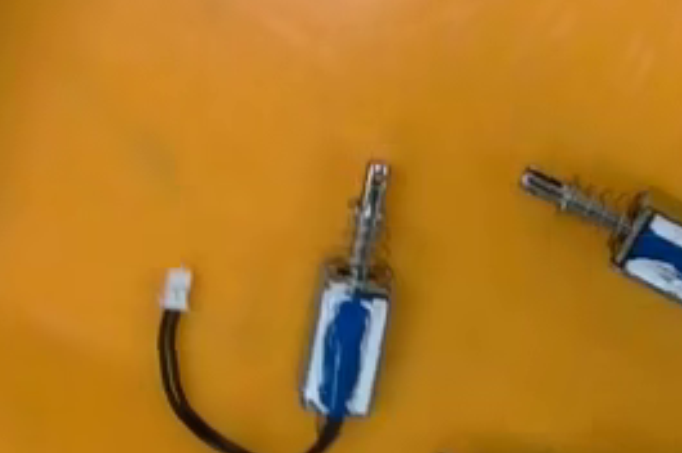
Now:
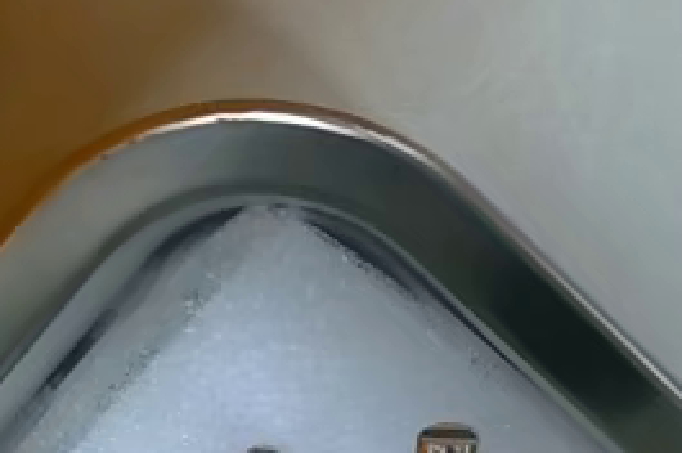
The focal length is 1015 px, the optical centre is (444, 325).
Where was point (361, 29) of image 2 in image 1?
out of view
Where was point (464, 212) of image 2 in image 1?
out of view
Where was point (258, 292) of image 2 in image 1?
out of view
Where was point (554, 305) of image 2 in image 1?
out of view
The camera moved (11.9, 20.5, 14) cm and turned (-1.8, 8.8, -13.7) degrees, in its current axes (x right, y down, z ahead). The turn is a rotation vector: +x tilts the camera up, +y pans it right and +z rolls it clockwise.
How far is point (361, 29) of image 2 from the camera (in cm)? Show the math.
In image 1: out of view, so can't triangulate
Depth ~ 14.8 cm
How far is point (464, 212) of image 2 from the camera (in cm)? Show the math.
In image 1: out of view, so can't triangulate
Depth ~ 12.6 cm
